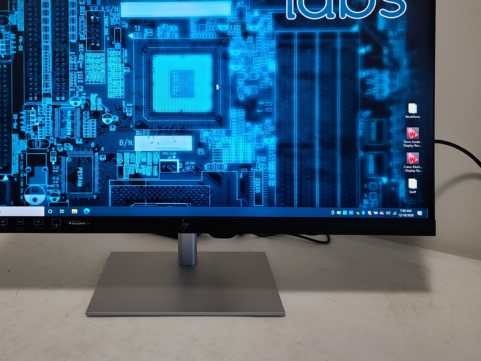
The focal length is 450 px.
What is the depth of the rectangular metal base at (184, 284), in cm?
67.4
